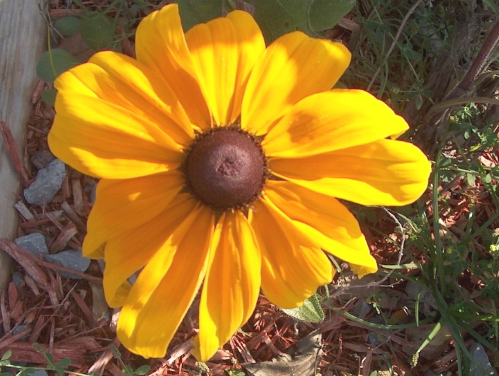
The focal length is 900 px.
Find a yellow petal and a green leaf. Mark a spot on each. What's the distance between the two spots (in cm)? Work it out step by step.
Yellow petal: pixel (362, 172), depth: about 24.1 cm
Green leaf: pixel (54, 64), depth: about 28.7 cm
Gap across the image: about 9.9 cm
Depth gap = 28.7 - 24.1 = 4.6 cm
Distance = sqrt(gap across the image^2 + depth gap^2) = sqrt(9.9^2 + 4.6^2) = 10.9 cm
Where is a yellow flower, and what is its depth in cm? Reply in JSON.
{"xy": [225, 172], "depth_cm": 23.6}
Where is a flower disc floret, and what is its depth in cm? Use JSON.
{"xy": [225, 168], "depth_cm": 23.6}
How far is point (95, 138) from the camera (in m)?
0.227
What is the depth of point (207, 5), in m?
0.279
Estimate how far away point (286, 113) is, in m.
0.242
